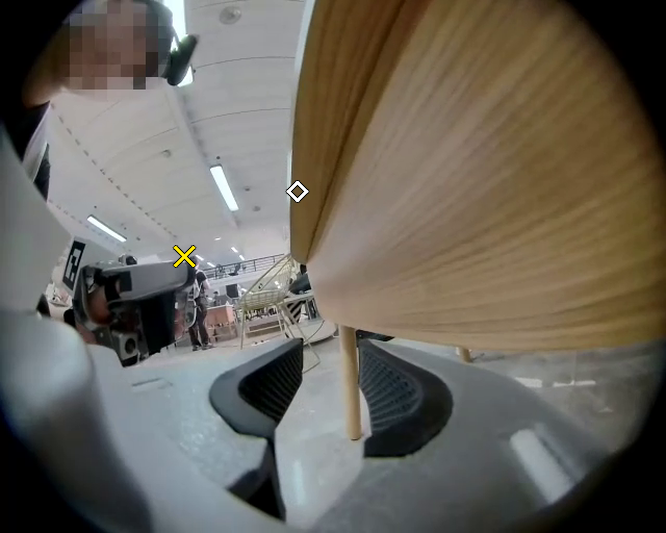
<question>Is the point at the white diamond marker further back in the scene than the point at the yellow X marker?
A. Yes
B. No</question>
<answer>B</answer>
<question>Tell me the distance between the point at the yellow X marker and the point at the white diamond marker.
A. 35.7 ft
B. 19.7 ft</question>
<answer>B</answer>
